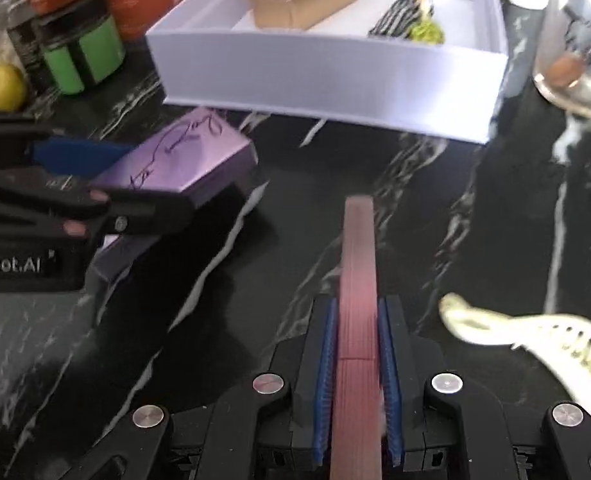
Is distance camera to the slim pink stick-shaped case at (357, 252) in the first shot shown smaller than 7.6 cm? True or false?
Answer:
false
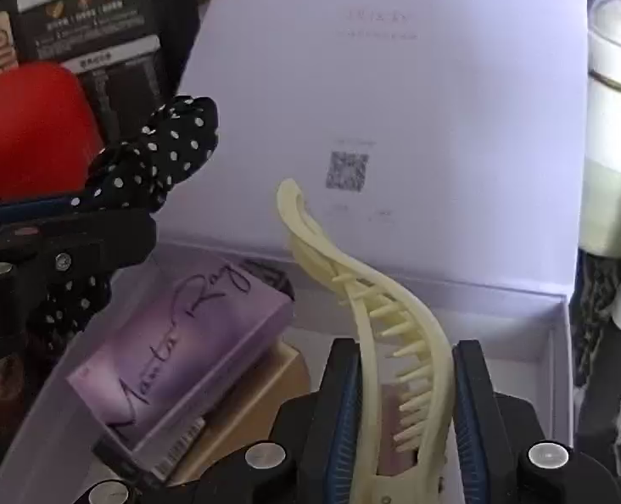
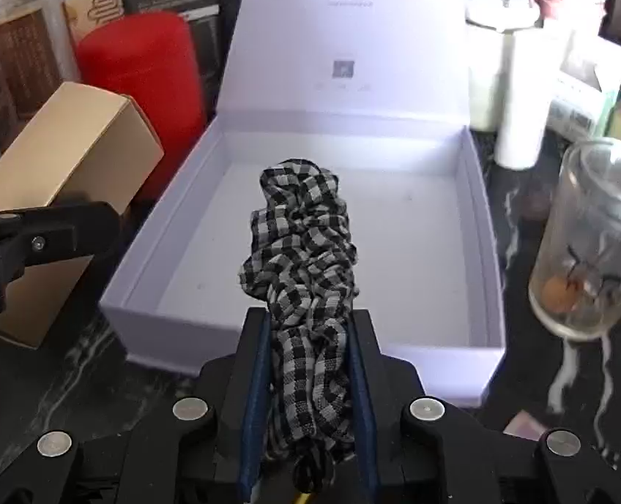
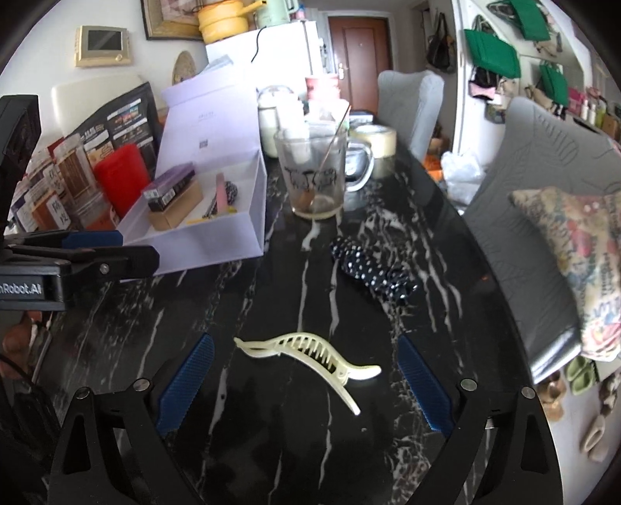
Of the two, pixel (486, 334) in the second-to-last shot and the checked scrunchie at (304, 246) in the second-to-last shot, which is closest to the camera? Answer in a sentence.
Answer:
It looks like the checked scrunchie at (304, 246) in the second-to-last shot is nearer.
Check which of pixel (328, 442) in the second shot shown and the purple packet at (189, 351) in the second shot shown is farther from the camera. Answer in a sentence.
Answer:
The purple packet at (189, 351) in the second shot shown is deeper.
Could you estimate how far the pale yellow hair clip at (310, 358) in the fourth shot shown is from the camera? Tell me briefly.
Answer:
Close to 16.0 cm.
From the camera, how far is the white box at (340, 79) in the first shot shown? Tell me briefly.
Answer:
20.8 cm.
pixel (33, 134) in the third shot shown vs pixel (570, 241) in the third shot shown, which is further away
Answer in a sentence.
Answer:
Pixel (570, 241) in the third shot shown is the more distant one.
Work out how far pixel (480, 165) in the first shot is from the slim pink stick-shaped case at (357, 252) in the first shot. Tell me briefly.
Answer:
Looks like 11.3 cm.
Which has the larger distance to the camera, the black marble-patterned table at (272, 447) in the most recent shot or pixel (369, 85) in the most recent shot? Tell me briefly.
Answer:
Pixel (369, 85) in the most recent shot.
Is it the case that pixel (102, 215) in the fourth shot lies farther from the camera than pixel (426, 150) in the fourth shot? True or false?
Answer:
false
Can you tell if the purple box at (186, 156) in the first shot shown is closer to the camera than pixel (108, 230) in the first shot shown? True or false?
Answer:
false
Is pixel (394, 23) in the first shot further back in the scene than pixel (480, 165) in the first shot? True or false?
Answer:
true
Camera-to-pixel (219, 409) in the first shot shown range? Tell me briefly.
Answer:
7.5 cm from the camera.
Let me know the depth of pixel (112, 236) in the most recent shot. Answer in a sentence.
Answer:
The depth is 15.4 cm.
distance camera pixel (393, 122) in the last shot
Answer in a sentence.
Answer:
The camera is 68.6 cm from pixel (393, 122) in the last shot.
